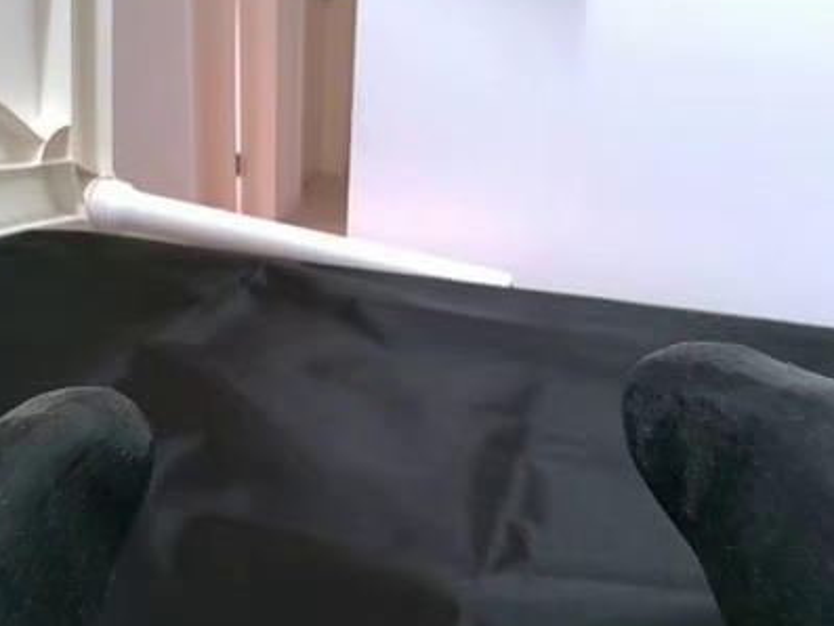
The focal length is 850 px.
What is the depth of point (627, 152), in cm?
67.0
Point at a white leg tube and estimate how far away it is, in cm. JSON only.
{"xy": [122, 209], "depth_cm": 74.0}
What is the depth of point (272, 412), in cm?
43.2
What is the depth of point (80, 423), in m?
0.086
